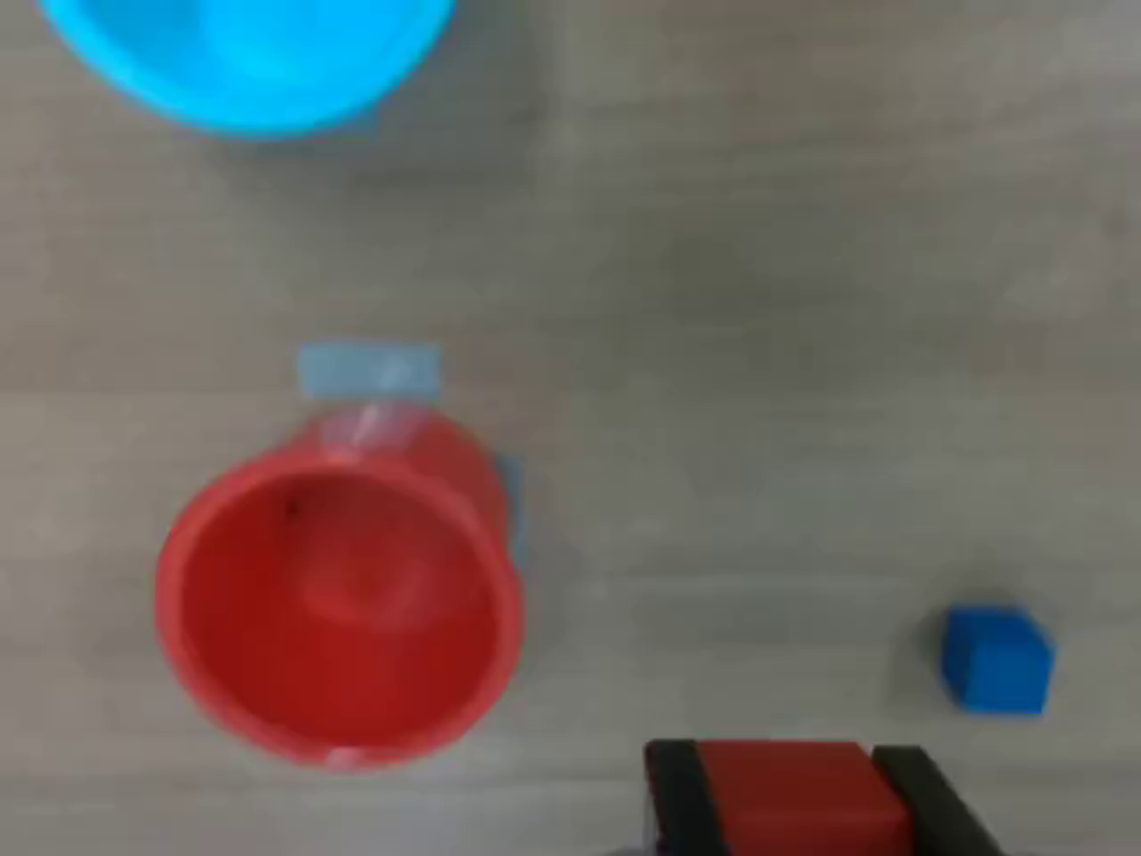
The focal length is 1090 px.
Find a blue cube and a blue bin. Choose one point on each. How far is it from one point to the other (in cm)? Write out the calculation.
Blue cube: pixel (995, 650), depth: about 33.8 cm
Blue bin: pixel (227, 66), depth: about 29.6 cm
Gap across the image: about 27.8 cm
Depth gap = 33.8 - 29.6 = 4.2 cm
Distance = sqrt(gap across the image^2 + depth gap^2) = sqrt(27.8^2 + 4.2^2) = 28.1 cm
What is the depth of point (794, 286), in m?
0.330
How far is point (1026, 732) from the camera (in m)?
0.378
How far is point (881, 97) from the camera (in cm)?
31.2
